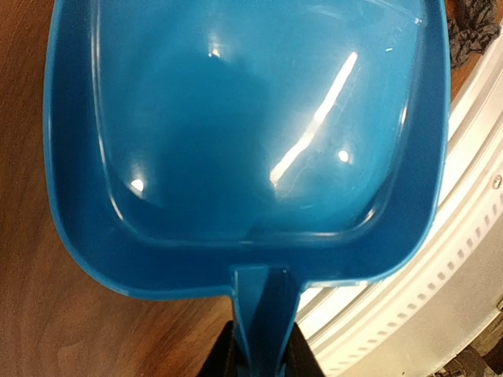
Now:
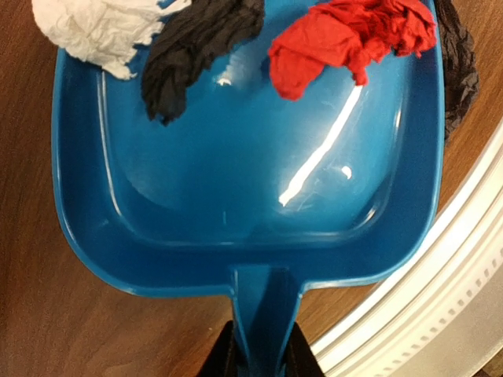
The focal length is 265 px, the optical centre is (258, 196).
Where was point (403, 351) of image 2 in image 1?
[378, 329]
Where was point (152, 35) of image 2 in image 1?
out of view
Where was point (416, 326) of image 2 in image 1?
[390, 302]
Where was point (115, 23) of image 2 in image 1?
out of view
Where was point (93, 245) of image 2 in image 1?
on the gripper
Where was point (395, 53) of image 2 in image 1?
out of view
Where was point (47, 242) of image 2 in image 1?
out of view
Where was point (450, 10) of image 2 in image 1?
out of view
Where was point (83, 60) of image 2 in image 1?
out of view
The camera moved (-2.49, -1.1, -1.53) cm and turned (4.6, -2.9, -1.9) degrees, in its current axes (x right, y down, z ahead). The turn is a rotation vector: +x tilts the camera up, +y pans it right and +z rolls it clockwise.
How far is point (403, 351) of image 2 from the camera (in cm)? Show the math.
In image 1: (378, 329)
Lens distortion: too large to triangulate
Depth by eye ≈ 17.7 cm
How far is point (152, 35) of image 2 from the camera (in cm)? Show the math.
In image 1: out of view, so can't triangulate
Depth by eye ≈ 6.5 cm
